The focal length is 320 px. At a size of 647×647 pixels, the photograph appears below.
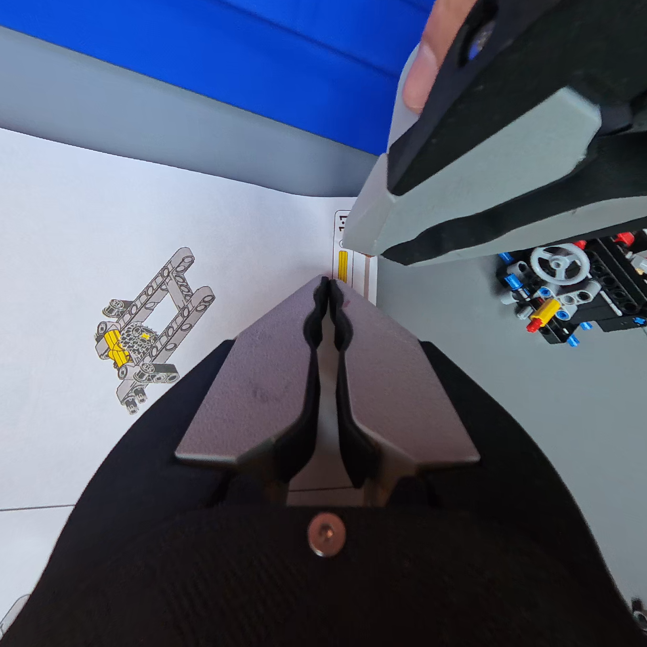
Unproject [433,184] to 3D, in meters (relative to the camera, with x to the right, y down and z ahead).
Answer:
(0.027, -0.034, 0.075)

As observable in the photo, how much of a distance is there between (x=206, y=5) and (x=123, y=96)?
6.1cm

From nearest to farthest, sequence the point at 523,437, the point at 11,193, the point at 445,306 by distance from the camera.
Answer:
the point at 523,437 → the point at 11,193 → the point at 445,306

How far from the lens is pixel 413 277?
6.77 inches

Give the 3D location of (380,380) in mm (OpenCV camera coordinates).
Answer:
(15, 15, 83)

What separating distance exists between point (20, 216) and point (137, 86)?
3.20 inches

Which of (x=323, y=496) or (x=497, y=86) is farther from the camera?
(x=323, y=496)

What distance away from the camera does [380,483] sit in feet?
0.242

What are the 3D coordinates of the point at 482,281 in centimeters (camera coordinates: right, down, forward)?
(9.5, -2.5, 18.5)

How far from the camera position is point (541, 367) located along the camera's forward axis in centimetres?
18.5

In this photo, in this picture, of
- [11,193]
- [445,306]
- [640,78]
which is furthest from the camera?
[445,306]

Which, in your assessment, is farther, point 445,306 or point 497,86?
point 445,306

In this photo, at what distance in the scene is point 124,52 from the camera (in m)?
0.140

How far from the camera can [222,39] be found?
0.415 feet

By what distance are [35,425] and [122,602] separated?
99 millimetres

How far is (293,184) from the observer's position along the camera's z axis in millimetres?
163

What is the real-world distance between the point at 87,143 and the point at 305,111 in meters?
0.099

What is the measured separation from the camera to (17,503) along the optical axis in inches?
4.27

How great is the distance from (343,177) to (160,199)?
3.62 inches

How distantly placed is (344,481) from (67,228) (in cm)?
15.3

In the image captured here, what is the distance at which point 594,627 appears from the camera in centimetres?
4.3

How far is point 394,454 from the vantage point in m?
0.066
